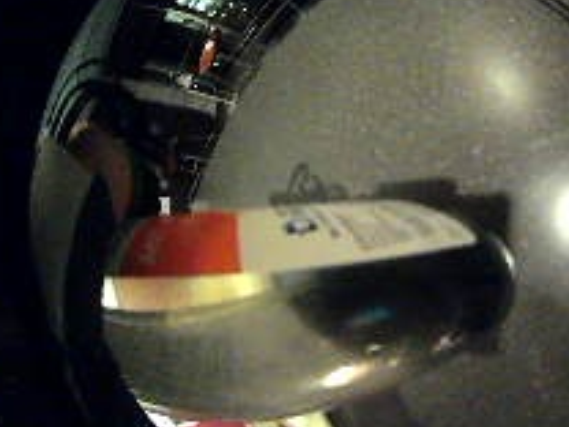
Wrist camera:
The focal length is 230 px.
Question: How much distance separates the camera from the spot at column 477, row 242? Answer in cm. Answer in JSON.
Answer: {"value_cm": 6.3}

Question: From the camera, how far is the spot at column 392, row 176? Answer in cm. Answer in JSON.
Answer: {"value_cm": 12.7}

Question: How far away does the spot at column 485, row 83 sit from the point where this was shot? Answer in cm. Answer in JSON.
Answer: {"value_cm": 7.3}

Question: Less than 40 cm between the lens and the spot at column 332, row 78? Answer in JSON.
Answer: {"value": true}

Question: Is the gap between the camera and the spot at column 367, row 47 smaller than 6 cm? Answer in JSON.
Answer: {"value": false}

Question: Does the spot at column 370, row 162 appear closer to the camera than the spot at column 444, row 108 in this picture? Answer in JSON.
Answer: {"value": false}

